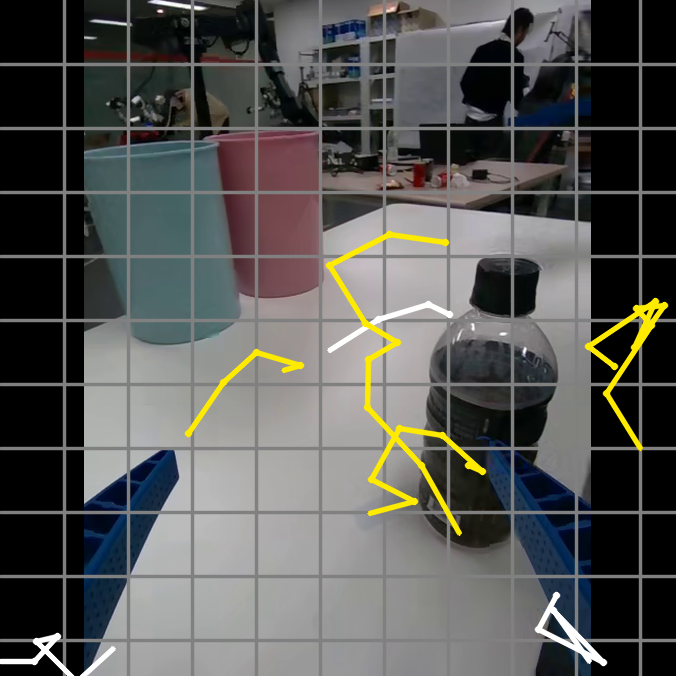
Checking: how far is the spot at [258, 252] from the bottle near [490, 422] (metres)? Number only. 0.459
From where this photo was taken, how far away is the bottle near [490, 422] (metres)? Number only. 0.217
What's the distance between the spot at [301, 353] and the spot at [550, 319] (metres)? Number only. 0.323
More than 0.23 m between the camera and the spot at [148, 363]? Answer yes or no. Yes
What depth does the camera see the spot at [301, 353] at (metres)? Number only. 0.494
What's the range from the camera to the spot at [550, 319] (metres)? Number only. 0.532
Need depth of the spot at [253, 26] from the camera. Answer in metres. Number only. 0.927
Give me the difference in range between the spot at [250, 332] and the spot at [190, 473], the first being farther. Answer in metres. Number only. 0.210
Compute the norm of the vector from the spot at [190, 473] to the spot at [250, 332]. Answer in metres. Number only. 0.241
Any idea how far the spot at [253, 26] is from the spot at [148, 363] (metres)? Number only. 0.854
